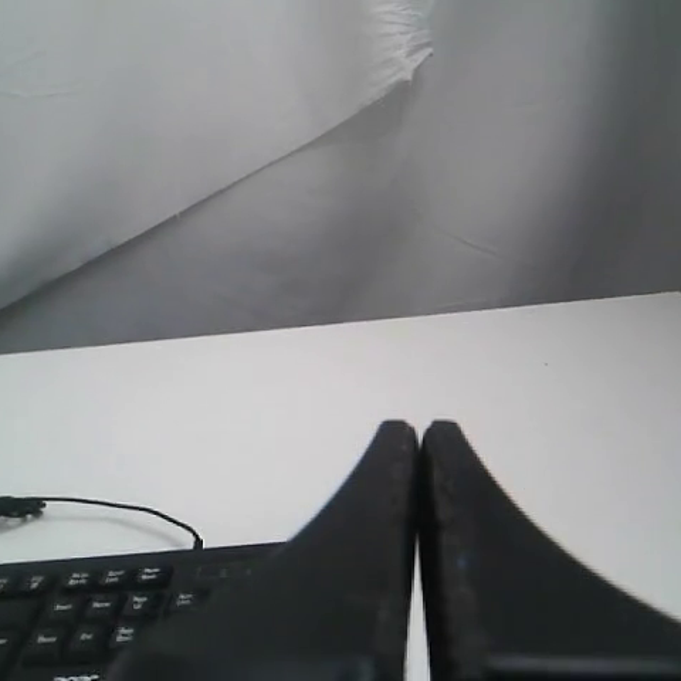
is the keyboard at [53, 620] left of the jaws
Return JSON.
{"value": true}
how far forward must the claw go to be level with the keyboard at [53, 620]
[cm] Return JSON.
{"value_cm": 18.0}
